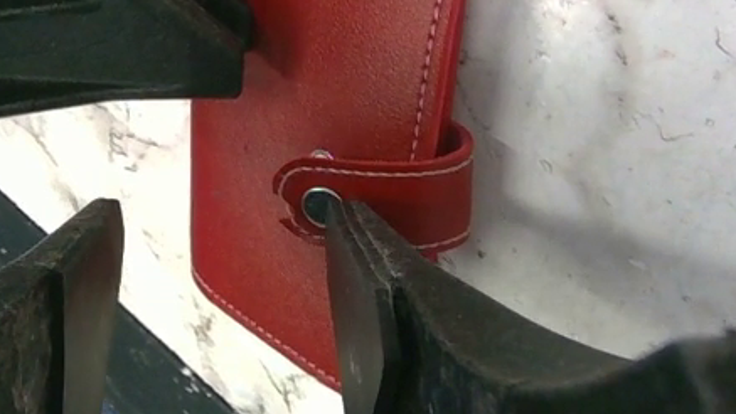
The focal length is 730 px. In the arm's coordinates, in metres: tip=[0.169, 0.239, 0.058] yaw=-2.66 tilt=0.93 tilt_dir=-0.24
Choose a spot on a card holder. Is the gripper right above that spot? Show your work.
Card holder: at (336, 130)
Where the gripper would land: (287, 187)
Offset right in the image: about 0.005 m
Offset up in the image: about 0.012 m
Image right, in the arm's axes = (cos(yaw), sin(yaw)) = (cos(-2.66), sin(-2.66)) = (-0.886, -0.463)
Image up, in the arm's axes = (-sin(yaw), cos(yaw)) = (0.463, -0.886)
Move = offset right * image right + offset up * image up = 0.005 * (-0.886, -0.463) + 0.012 * (0.463, -0.886) = (0.001, -0.013) m
New position = tip + move = (0.169, 0.239) + (0.001, -0.013) = (0.170, 0.226) m
Distance to move = sqrt(0.001^2 + (-0.013)^2) = 0.013 m
Lined up (within 0.02 m)? 0.013 < 0.02, so yes
